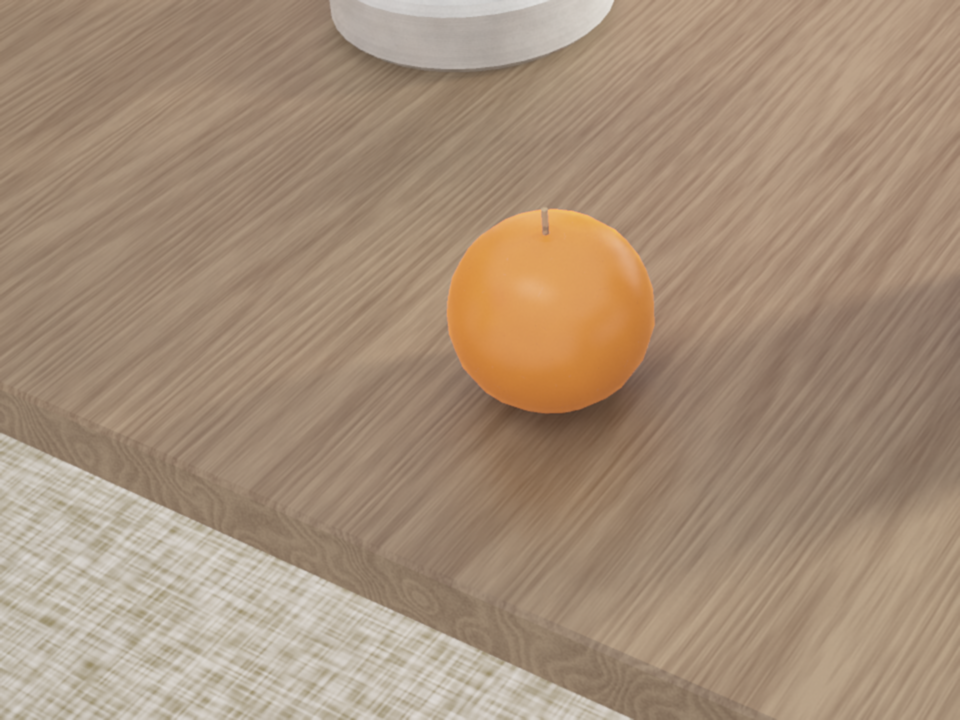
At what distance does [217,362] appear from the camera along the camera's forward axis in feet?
2.37

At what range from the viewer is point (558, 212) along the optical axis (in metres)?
0.67

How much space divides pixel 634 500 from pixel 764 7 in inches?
13.83

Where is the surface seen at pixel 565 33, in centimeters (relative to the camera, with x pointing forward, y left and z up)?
(88.1, -4.0, 15.4)

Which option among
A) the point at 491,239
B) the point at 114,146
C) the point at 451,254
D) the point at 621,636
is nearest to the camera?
the point at 621,636

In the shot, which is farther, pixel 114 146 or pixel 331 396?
pixel 114 146

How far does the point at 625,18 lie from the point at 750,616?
0.40 meters

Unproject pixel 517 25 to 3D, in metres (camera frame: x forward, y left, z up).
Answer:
(0.865, -0.017, 0.155)

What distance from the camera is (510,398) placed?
26.07 inches

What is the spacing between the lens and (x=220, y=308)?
750 millimetres

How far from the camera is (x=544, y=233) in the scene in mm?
653

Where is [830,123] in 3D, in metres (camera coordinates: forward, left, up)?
(0.823, -0.154, 0.104)

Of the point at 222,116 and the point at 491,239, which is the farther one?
the point at 222,116

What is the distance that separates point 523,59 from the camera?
2.876ft

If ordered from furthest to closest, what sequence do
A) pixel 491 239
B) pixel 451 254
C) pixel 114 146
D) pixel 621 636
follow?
1. pixel 114 146
2. pixel 451 254
3. pixel 491 239
4. pixel 621 636

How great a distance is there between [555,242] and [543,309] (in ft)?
0.09

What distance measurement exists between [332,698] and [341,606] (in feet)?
0.36

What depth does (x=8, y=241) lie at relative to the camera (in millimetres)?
798

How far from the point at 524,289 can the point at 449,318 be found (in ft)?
0.13

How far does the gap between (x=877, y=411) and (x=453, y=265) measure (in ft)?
0.61

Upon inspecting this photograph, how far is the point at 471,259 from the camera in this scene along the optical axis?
2.172ft

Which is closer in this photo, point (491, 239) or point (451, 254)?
point (491, 239)

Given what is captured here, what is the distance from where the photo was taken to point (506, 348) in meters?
0.65
